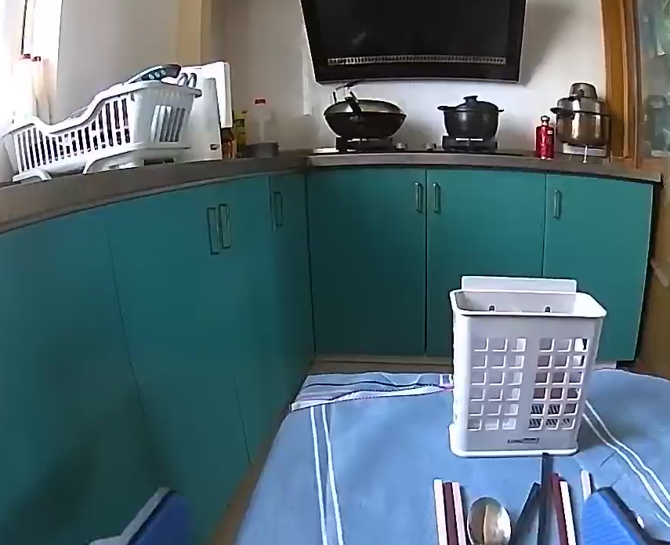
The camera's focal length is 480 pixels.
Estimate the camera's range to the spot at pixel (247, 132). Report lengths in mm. Roughly 1850 mm.
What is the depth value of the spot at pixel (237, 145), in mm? Roughly 1898 mm.
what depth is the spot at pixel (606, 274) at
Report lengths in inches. Roughly 62.9 in.
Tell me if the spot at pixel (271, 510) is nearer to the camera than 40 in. Yes.
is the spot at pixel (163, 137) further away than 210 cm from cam No.
